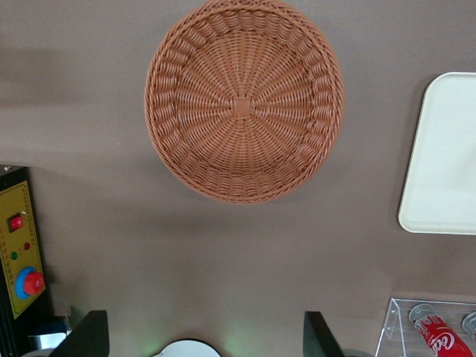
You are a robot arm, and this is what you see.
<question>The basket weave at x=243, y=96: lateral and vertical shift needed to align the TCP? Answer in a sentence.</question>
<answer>Go 1.2 inches to the right and 6.6 inches up.</answer>
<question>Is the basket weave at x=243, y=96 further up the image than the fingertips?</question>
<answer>Yes.</answer>
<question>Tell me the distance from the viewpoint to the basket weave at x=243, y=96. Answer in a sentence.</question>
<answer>The depth is 20.5 inches.</answer>
